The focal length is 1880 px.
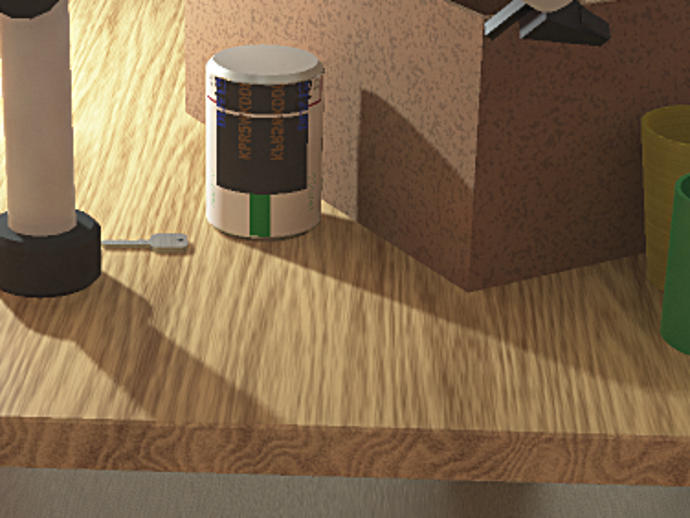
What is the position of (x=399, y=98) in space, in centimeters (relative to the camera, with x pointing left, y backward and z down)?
(-3.3, -116.3, -9.9)

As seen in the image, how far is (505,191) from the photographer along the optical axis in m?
1.122

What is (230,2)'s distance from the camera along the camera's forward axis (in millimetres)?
1337

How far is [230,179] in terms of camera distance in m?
1.186

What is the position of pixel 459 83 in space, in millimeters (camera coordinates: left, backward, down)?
(-67, -1102, -103)

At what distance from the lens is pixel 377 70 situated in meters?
1.180

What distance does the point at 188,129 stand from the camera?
1.397m

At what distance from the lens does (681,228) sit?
104.6 cm

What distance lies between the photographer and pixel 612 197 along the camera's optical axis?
3.835 feet

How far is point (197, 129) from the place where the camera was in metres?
1.398

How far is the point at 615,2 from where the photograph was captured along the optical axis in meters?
1.115
